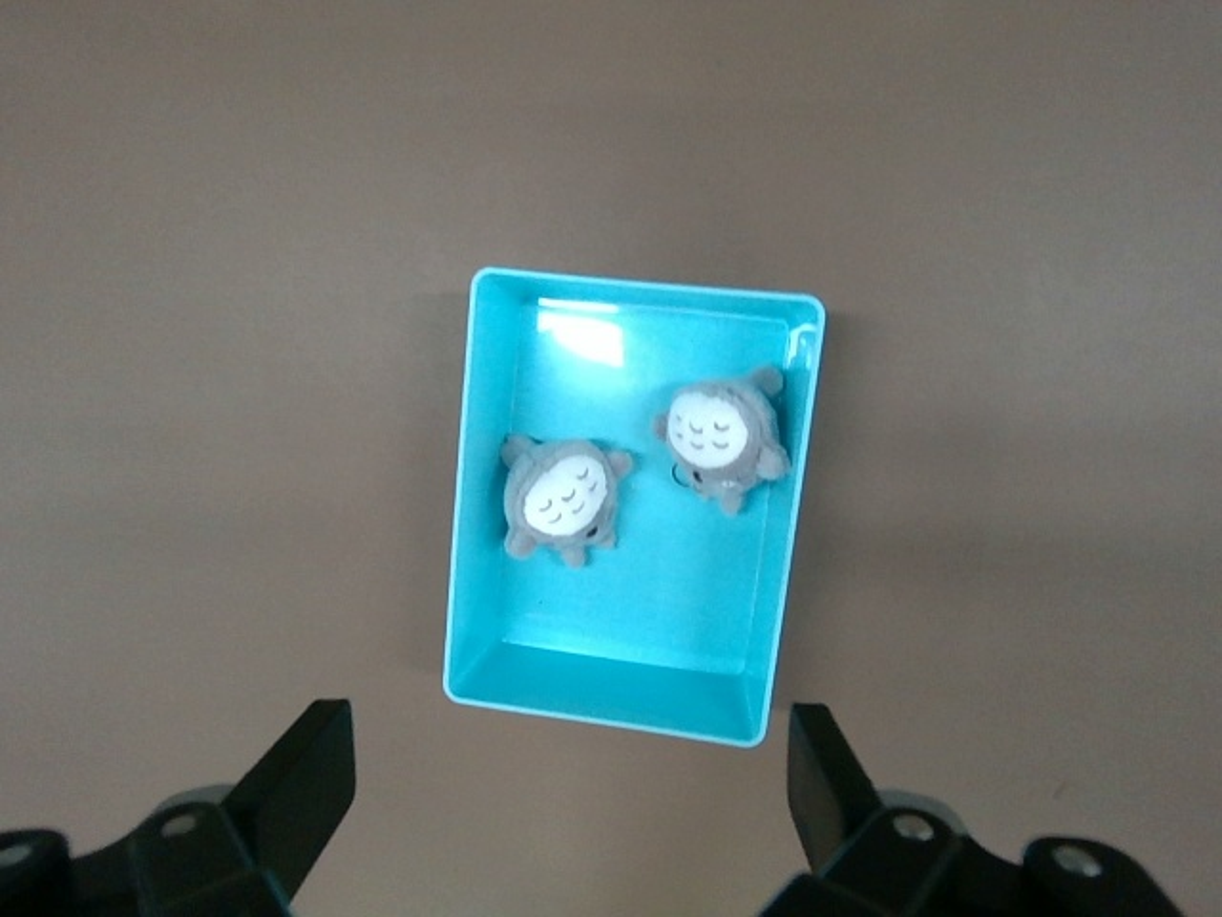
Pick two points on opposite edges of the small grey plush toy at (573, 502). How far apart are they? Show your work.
True span ≈ 8.6 cm
Endpoints: (505, 498), (616, 505)
Span in pixels = √((616 - 505)² + (505 - 498)²) = 111 px
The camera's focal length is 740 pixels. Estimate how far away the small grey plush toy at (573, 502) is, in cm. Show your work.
Distance = focal length · true span / span in pixels = 740 · 8.6 / 111 = 57.3 cm
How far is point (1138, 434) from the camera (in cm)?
56.9
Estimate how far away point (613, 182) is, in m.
0.588
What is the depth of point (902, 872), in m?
0.095
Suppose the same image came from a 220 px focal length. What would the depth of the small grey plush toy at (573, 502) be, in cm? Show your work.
Distance = focal length · true span / span in pixels = 220 · 8.6 / 111 = 17.0 cm
